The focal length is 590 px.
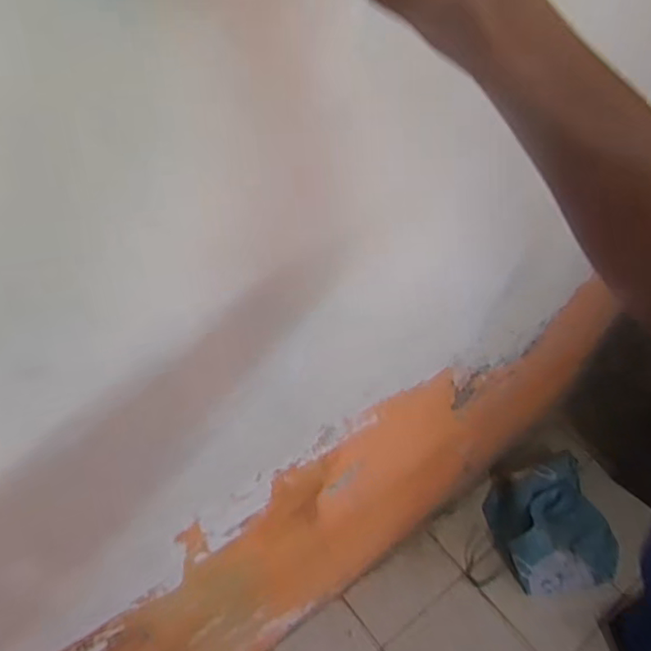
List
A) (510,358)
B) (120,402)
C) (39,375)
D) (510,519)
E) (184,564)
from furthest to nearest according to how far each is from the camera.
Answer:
(510,519) → (510,358) → (184,564) → (120,402) → (39,375)

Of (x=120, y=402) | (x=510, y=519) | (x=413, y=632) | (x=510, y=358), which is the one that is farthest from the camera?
(x=510, y=519)

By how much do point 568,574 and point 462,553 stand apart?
27.7 cm

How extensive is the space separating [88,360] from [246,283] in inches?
5.39

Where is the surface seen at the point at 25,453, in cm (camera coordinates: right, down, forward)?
(-23.4, 10.0, 46.0)

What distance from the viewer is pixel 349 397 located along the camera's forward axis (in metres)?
0.820

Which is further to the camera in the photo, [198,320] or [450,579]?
[450,579]

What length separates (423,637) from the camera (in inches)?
58.58

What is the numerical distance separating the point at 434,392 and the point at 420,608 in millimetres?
591

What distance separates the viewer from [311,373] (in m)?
0.712

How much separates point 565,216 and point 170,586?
0.720 m

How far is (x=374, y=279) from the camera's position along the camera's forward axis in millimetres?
677

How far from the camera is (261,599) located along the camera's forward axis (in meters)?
1.089

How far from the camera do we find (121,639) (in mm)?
819

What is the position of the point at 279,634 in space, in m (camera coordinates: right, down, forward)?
(-0.113, 0.750, 1.434)

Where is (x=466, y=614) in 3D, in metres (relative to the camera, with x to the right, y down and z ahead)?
(0.366, 0.749, 1.529)

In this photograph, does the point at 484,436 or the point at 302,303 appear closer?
the point at 302,303

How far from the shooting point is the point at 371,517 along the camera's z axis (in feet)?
4.713

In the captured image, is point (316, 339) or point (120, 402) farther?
point (316, 339)

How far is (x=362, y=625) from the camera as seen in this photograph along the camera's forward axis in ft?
4.892

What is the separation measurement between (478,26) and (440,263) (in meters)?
0.485

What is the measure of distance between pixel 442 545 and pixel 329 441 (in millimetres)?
967

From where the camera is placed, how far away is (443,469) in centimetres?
156.7
